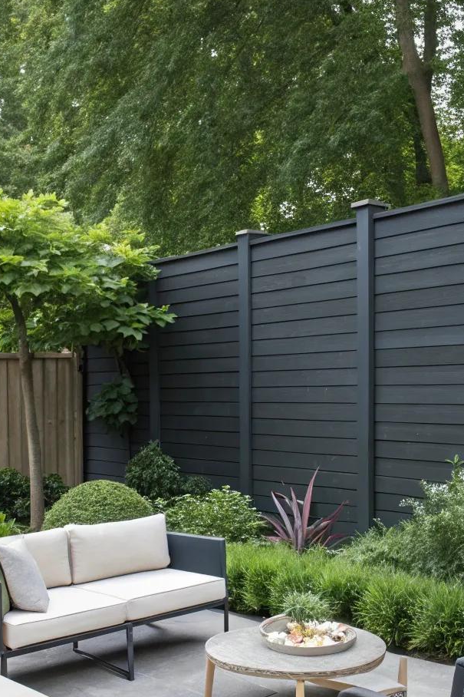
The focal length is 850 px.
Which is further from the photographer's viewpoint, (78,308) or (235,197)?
(235,197)

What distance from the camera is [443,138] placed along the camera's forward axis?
13804mm

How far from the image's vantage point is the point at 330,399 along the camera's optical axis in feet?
23.4

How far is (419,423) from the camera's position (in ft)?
20.8

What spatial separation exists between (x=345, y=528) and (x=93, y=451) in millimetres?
4168

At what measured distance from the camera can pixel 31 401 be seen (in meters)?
8.21

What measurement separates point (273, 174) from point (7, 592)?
8.01 m

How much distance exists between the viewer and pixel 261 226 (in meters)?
13.5

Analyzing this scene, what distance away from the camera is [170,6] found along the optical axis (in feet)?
38.3

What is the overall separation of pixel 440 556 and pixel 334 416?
74.7 inches

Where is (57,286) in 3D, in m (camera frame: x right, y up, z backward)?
(-1.53, 0.54, -7.68)

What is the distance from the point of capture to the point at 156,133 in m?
11.8

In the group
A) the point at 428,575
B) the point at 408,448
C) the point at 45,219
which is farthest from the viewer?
the point at 45,219

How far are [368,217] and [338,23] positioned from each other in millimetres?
6376

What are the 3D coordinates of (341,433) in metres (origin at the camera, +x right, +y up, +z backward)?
(0.91, -0.70, -6.99)

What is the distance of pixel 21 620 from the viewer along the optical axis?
4.47 meters

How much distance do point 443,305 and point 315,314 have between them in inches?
53.5

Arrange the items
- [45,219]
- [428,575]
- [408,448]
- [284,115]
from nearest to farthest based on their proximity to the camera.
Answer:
[428,575] < [408,448] < [45,219] < [284,115]

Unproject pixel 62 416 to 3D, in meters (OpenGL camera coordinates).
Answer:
(-1.98, -0.80, -10.13)

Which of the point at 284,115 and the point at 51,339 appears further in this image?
the point at 284,115

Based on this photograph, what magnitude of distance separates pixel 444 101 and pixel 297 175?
3.62m

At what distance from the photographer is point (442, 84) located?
1258 cm
